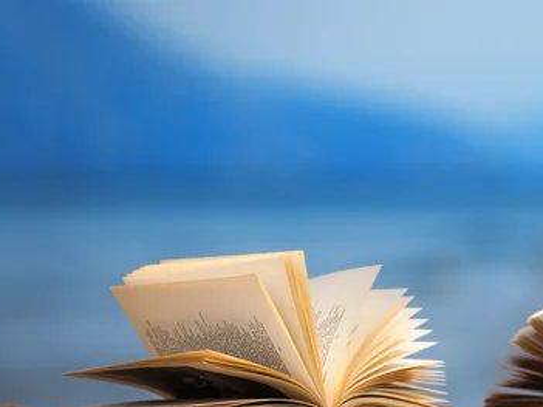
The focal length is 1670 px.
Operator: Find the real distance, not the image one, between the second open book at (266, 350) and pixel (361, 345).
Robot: About 6.6 centimeters apart.
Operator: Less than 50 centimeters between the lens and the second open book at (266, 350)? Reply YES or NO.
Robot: NO
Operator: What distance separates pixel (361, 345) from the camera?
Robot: I'd estimate 100.7 centimeters.
